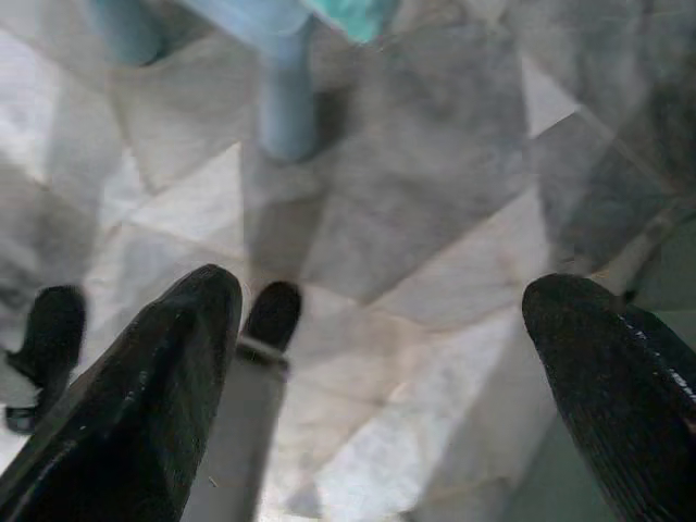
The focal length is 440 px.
<question>Looking at this photo, what's the depth of the point at 314,333? Reply in plain English.</question>
<answer>The depth is 66 centimetres.</answer>
<question>Please determine how far apart the point at 415,297 and the point at 324,194 are. Reply in plain English.</question>
<answer>That's roughly 21 centimetres.</answer>
<question>From this vantage point, how far off is the point at 114,195? Reply in plain English.</question>
<answer>Estimated at 63 centimetres.</answer>
<question>How far away does the point at 388,482 sit from the point where this was shot? Reply in plain English.</question>
<answer>Looks like 66 centimetres.</answer>
<question>How far is the point at 440,280 from where the picture was taken? Reply in plain English.</question>
<answer>Somewhere near 69 centimetres.</answer>
<question>How far is the point at 114,195 from the point at 388,482? Reply in plain English.</question>
<answer>roughly 58 centimetres</answer>
